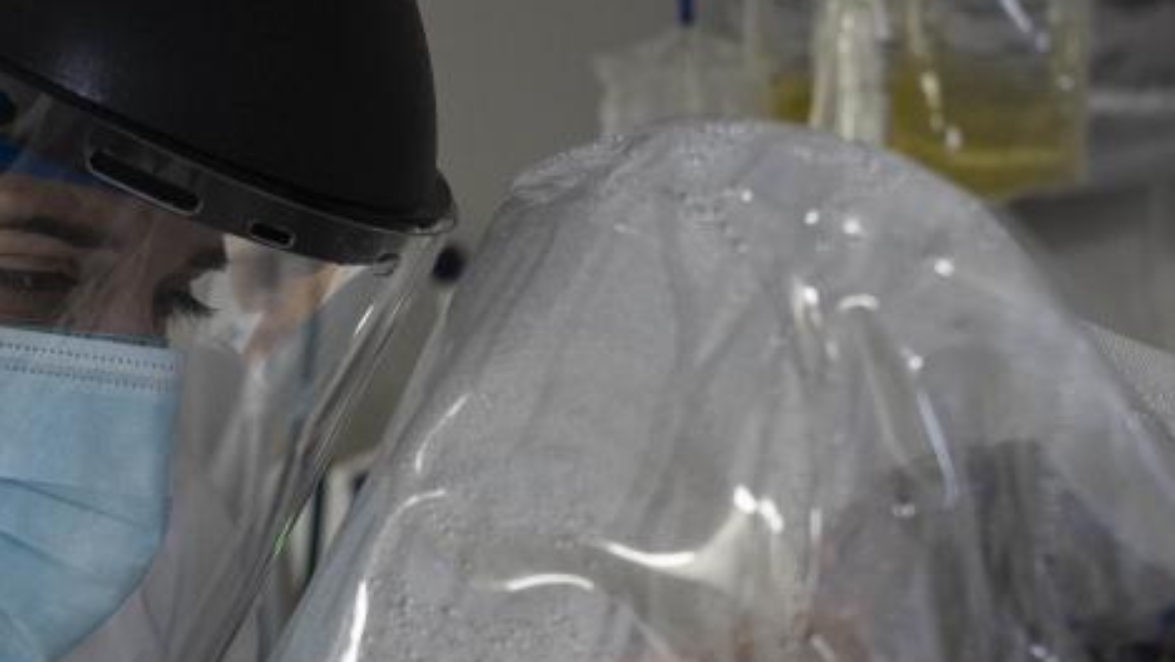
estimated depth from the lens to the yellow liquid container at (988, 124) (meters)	1.261
